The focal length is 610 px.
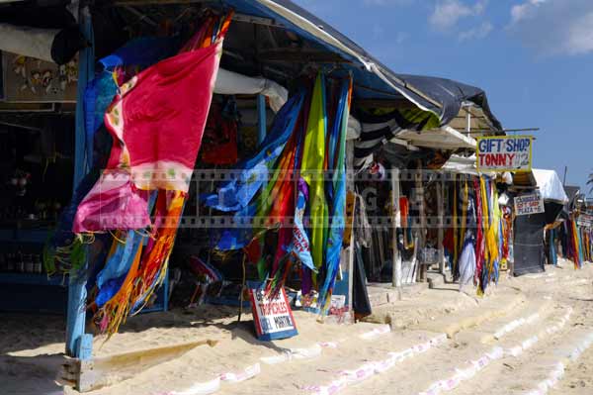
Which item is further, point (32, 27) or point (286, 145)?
point (286, 145)

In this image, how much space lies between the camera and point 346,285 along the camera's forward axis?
7.88 meters

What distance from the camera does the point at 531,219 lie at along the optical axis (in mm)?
20625

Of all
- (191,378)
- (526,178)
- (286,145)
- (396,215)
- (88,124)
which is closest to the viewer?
(88,124)

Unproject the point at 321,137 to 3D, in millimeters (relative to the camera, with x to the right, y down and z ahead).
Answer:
(230, -550, 5555)

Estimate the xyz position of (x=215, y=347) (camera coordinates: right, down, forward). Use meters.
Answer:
(-0.75, 1.39, 5.64)

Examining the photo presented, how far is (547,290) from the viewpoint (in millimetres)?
16594

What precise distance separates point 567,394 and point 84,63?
5.91m

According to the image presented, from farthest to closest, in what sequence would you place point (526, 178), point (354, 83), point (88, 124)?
1. point (526, 178)
2. point (354, 83)
3. point (88, 124)

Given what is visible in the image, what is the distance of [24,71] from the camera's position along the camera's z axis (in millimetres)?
4859

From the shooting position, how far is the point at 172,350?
198 inches

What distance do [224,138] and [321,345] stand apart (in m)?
2.49

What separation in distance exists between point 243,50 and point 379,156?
4458 mm

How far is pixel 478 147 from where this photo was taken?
33.5 feet

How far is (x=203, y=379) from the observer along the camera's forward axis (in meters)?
4.65

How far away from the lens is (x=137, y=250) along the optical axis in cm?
387

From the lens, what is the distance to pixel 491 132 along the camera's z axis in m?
10.7

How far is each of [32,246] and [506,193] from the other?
1354 cm

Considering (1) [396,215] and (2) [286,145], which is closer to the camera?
(2) [286,145]

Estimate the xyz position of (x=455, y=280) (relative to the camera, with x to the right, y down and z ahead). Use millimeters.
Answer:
(3022, 1582, 11609)

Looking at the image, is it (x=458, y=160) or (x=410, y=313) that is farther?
(x=458, y=160)

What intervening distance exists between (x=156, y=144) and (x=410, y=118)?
13.3 feet

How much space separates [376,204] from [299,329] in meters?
4.26
